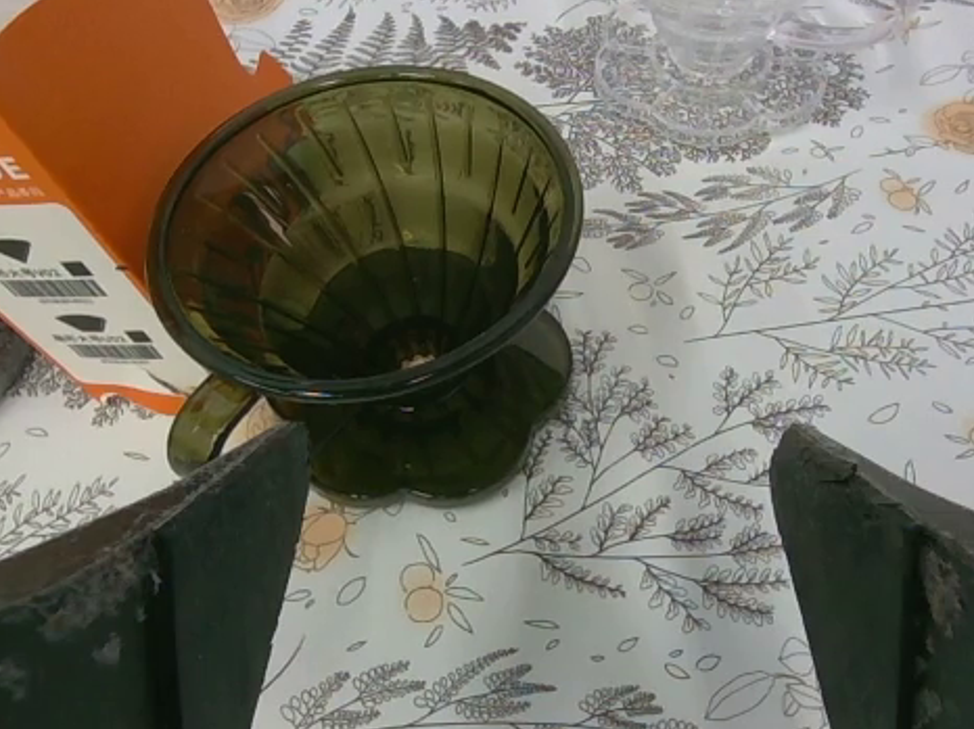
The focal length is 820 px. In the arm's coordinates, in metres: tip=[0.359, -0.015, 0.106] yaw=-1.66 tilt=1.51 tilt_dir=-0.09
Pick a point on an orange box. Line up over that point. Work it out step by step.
Orange box: at (30, 168)
Spot straight below the gripper: (550, 611)
Offset right in the image ~ -0.109 m
Offset up in the image ~ 0.063 m
Image right, in the arm's axes = (cos(yaw), sin(yaw)) = (cos(-1.66), sin(-1.66)) = (-0.089, -0.996)
Image up, in the arm's axes = (-sin(yaw), cos(yaw)) = (0.996, -0.089)
Move = offset right * image right + offset up * image up = -0.109 * (-0.089, -0.996) + 0.063 * (0.996, -0.089) = (0.072, 0.103) m
Target = tip + move = (0.359, -0.015) + (0.072, 0.103) = (0.431, 0.088) m
Distance to move = sqrt(0.072**2 + 0.103**2) = 0.126 m
Lined up already (within 0.02 m)? 0.126 >= 0.02, so no
